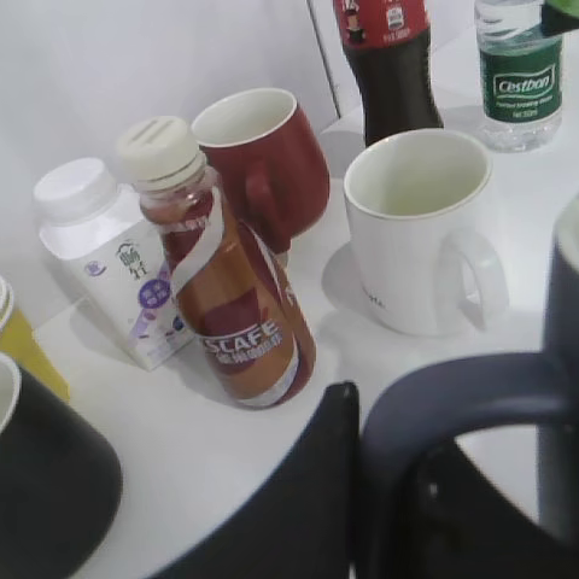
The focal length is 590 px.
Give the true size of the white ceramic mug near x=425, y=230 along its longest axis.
12 centimeters.
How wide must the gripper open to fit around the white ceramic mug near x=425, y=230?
8 centimeters.
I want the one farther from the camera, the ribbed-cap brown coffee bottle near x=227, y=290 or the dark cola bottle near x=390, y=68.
The dark cola bottle.
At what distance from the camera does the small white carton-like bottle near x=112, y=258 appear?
33 centimeters.
